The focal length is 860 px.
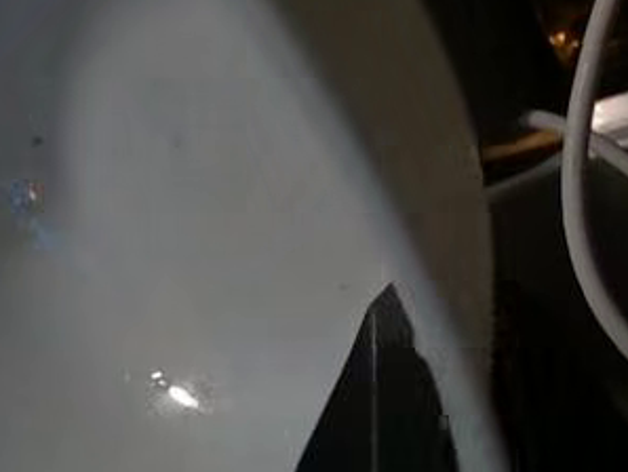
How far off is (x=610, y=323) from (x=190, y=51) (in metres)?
0.272

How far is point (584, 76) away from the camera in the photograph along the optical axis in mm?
352

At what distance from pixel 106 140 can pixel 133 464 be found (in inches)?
2.43

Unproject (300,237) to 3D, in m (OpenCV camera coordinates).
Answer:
(-0.002, 0.000, 0.137)

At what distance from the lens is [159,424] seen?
16.6 centimetres

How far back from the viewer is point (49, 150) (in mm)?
160

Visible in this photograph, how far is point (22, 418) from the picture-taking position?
173 millimetres

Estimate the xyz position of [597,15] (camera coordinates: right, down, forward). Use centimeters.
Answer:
(12.1, -9.4, 34.6)

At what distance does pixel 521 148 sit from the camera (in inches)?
18.58

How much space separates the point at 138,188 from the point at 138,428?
0.047m

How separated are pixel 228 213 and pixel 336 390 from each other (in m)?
0.073

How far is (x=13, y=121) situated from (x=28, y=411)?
0.188 ft

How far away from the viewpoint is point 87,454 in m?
0.170

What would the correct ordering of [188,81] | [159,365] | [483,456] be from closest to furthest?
1. [483,456]
2. [188,81]
3. [159,365]

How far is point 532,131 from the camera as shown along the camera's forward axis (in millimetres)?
471

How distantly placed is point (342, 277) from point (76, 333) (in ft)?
0.215

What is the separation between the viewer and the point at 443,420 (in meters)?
0.069

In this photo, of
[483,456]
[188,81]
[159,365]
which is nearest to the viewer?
[483,456]

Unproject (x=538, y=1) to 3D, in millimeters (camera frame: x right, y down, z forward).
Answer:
(127, -132, 459)

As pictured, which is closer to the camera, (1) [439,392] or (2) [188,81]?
(1) [439,392]

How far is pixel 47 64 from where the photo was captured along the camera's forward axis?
148 mm

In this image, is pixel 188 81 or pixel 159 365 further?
pixel 159 365
